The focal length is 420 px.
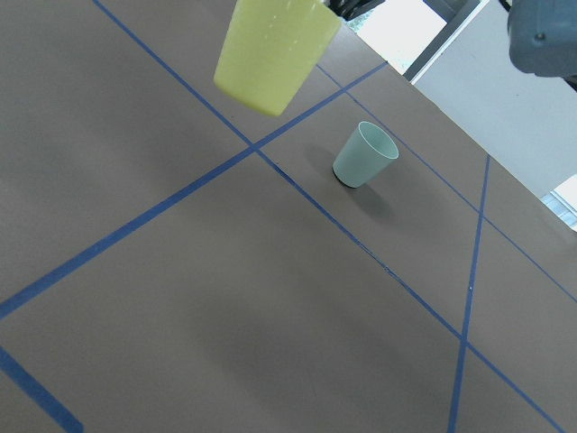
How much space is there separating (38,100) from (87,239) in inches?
6.86

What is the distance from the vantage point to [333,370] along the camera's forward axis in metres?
0.430

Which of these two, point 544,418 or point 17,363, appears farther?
point 544,418

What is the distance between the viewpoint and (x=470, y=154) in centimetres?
111.4

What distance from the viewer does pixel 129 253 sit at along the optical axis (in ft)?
1.256

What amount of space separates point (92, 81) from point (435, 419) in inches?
21.74

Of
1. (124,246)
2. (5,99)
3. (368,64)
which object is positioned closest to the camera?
(124,246)

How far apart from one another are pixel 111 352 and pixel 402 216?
518 millimetres

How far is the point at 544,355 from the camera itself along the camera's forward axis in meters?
0.689

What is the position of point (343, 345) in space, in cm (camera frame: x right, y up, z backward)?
(6.1, -13.9, -45.9)

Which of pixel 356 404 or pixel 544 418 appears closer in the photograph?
pixel 356 404

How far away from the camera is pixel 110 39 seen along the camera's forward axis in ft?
1.839

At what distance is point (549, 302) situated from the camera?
0.825m

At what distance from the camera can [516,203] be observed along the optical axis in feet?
3.541

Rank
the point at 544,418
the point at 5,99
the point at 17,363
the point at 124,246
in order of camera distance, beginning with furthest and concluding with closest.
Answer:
1. the point at 544,418
2. the point at 5,99
3. the point at 124,246
4. the point at 17,363

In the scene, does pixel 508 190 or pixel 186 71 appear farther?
pixel 508 190

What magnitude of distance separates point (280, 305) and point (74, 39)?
415 millimetres

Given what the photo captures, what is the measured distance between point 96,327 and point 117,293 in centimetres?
3.5

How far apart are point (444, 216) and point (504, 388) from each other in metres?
0.326

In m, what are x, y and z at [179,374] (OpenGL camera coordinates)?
(-0.089, -0.128, -0.341)

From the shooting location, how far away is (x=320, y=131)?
731mm

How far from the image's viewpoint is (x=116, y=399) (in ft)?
1.000

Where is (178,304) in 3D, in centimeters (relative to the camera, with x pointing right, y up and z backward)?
(-9.9, -7.8, -37.9)
